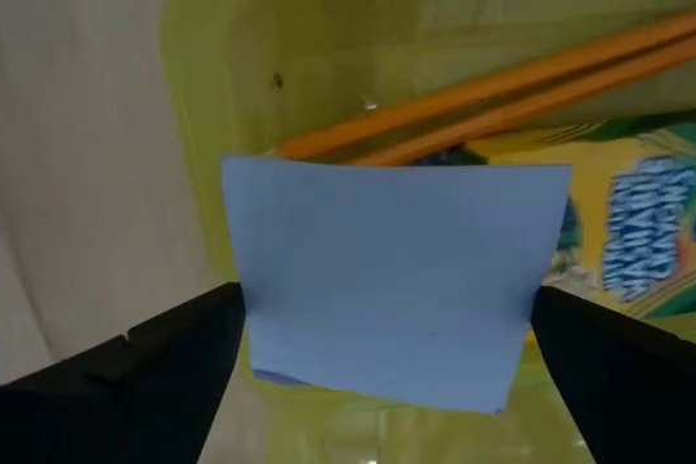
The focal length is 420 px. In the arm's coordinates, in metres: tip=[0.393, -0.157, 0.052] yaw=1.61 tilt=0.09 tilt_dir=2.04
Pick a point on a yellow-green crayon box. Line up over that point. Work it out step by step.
Yellow-green crayon box: at (646, 245)
Where the gripper would land: (397, 308)
Error right in the image ≈ 0.097 m
Error up in the image ≈ 0.003 m
Image right, in the arm's axes = (cos(yaw), sin(yaw)) = (cos(1.61), sin(1.61)) = (-0.039, 0.999)
Image up, in the arm's axes = (-sin(yaw), cos(yaw)) = (-0.999, -0.039)
Move = error right · image right + error up · image up = 0.097 · (-0.039, 0.999) + 0.003 · (-0.999, -0.039) = (-0.007, 0.097) m
New position = tip + move = (0.393, -0.157) + (-0.007, 0.097) = (0.386, -0.060) m
Length of the move = √((-0.007)² + 0.097²) = 0.097 m
Already lined up (within 0.02 m)? 0.097 ≥ 0.02, so no
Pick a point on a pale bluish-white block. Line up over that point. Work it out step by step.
Pale bluish-white block: at (395, 276)
Where the gripper would land: (397, 308)
Error right in the image ≈ -0.001 m
Error up in the image ≈ 0.010 m
Image right, in the arm's axes = (cos(yaw), sin(yaw)) = (cos(1.61), sin(1.61)) = (-0.039, 0.999)
Image up, in the arm's axes = (-sin(yaw), cos(yaw)) = (-0.999, -0.039)
Move = error right · image right + error up · image up = -0.001 · (-0.039, 0.999) + 0.010 · (-0.999, -0.039) = (-0.010, -0.001) m
New position = tip + move = (0.393, -0.157) + (-0.010, -0.001) = (0.383, -0.158) m
Length of the move = √((-0.010)² + (-0.001)²) = 0.010 m
Already lined up (within 0.02 m)? 0.010 < 0.02, so yes
